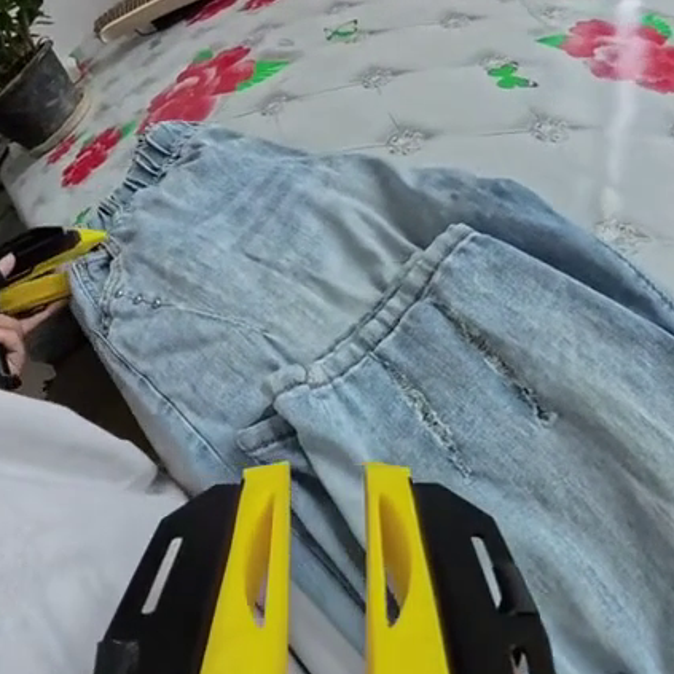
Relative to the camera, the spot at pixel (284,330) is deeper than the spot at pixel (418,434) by 7.8 centimeters.
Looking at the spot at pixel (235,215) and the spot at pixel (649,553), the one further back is the spot at pixel (235,215).
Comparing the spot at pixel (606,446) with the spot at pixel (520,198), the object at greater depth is the spot at pixel (520,198).
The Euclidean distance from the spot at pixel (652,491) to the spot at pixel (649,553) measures 3.0 centimeters.
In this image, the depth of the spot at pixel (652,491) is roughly 17.7 centimeters.
